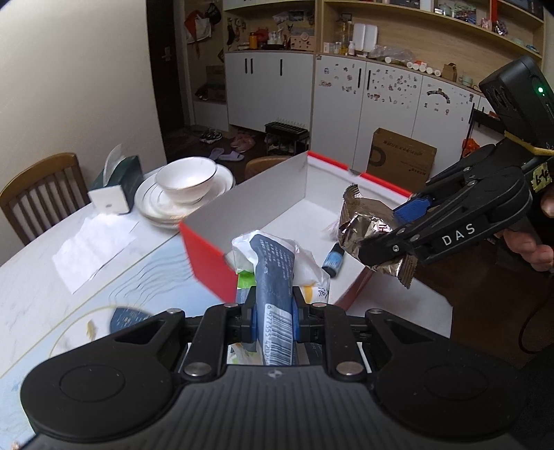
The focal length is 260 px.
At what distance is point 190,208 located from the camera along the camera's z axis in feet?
1.546

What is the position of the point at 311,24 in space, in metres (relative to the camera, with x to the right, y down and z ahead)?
(0.326, -1.826, 1.743)

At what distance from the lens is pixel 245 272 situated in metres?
0.147

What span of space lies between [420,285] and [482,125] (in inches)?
61.08

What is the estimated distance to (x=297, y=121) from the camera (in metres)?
2.087

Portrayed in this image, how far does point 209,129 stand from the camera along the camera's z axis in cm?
279.1

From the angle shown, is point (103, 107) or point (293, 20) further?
point (293, 20)

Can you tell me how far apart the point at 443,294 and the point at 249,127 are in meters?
2.234

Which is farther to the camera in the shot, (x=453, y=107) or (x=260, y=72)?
(x=260, y=72)

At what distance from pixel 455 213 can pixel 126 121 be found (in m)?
1.369

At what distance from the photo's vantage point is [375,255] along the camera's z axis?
0.186 meters

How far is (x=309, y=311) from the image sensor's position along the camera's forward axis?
0.108 metres

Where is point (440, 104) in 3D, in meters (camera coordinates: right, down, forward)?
(1.081, -0.824, 1.287)

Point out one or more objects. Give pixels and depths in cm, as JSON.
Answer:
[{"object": "silver foil snack packet", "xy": [366, 228], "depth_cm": 19.1}, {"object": "small blue bottle", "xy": [333, 262], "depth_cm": 37.4}, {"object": "open red-and-white box", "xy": [249, 204], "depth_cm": 41.1}, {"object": "blue-and-white tissue pack", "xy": [273, 277], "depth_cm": 12.6}]

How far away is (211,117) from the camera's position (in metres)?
2.726

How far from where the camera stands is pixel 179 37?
2226mm

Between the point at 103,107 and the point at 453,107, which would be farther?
the point at 453,107

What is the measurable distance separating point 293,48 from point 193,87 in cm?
140.9
